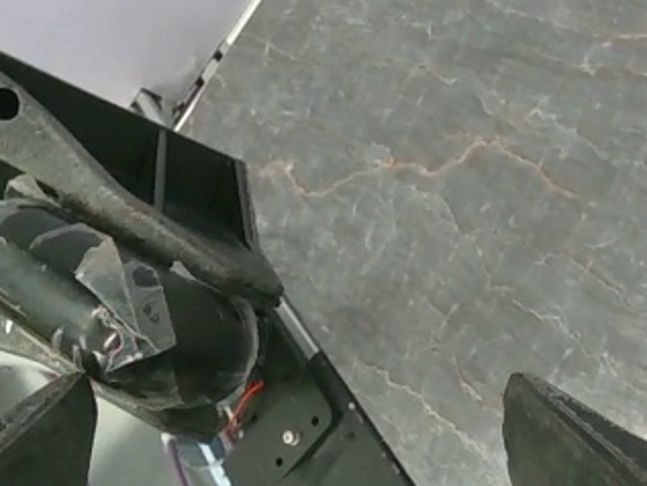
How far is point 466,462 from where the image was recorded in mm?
447

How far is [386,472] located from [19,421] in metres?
0.389

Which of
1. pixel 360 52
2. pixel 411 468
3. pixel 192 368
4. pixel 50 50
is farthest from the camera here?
pixel 50 50

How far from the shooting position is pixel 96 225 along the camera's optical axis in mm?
168

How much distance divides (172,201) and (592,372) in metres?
0.287

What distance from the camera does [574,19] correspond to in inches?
18.72

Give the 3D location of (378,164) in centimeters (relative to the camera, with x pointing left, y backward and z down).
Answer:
(-3.7, -54.8, -5.3)

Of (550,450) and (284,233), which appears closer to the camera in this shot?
(550,450)

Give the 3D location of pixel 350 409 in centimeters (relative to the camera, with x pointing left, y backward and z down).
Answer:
(-1.7, -50.9, 10.7)

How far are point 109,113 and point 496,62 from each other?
1.134ft

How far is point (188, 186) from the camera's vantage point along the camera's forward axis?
0.214 metres

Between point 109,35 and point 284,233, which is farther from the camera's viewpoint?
point 109,35

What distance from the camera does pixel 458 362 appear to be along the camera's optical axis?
18.37 inches

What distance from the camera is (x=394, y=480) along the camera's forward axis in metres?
0.472

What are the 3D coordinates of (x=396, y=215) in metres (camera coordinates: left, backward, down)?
(-0.048, -0.525, -0.018)

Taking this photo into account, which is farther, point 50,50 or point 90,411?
point 50,50

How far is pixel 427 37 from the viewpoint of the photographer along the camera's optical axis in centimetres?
54.7

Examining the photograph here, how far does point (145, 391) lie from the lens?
14.2 centimetres

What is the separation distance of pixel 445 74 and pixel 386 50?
2.36 inches

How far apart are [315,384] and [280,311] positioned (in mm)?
70

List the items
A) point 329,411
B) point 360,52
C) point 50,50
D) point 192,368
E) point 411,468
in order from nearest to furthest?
point 192,368 → point 411,468 → point 329,411 → point 360,52 → point 50,50

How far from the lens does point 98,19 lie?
70.9cm

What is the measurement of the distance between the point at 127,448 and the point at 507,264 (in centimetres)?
36.1
